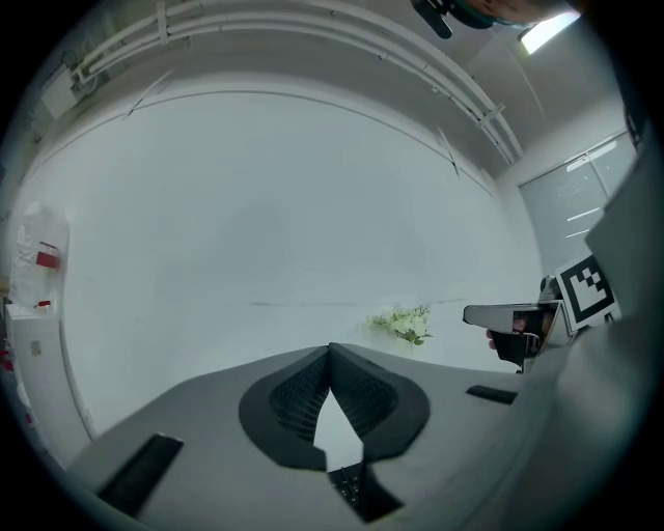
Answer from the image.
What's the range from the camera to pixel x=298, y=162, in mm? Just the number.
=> 570
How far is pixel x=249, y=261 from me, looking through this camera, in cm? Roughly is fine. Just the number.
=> 45
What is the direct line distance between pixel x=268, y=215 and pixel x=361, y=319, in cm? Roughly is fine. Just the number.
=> 48
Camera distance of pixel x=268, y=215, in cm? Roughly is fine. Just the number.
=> 50
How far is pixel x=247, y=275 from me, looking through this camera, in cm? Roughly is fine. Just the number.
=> 44
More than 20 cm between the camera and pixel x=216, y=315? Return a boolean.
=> true
